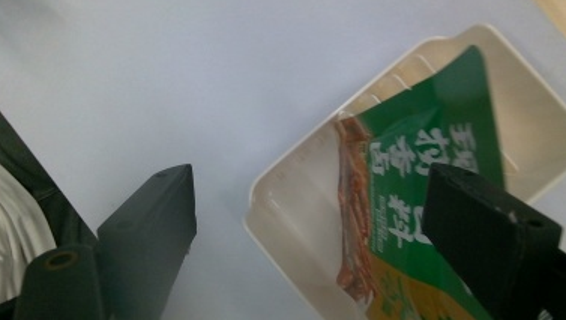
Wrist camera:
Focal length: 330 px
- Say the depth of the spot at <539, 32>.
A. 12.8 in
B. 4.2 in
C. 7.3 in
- A
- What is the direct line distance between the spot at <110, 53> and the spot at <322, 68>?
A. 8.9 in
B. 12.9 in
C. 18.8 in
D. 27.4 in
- A
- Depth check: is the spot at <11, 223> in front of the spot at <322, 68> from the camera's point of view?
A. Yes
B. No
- B
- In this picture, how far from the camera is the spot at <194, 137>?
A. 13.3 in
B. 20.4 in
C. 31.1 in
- A
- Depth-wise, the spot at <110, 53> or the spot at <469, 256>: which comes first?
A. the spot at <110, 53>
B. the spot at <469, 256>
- B
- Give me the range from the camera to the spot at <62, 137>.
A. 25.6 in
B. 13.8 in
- B
